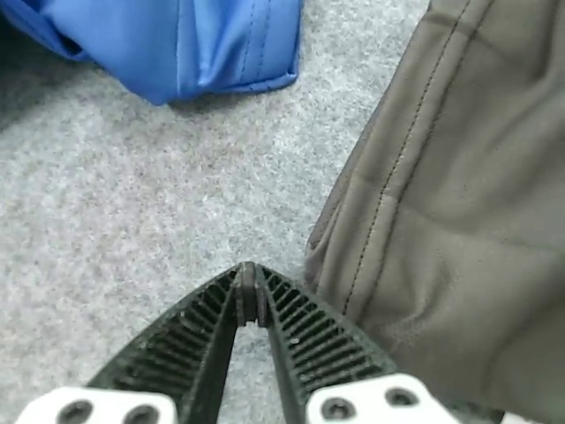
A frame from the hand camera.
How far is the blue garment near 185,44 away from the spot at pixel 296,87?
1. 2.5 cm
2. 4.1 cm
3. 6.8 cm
2
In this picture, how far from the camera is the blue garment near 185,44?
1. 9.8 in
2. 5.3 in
2
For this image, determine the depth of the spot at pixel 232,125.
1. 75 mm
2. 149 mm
2
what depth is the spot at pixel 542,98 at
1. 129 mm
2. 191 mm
1
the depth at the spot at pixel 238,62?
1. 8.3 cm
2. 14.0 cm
2
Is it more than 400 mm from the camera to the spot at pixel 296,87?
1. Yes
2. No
2
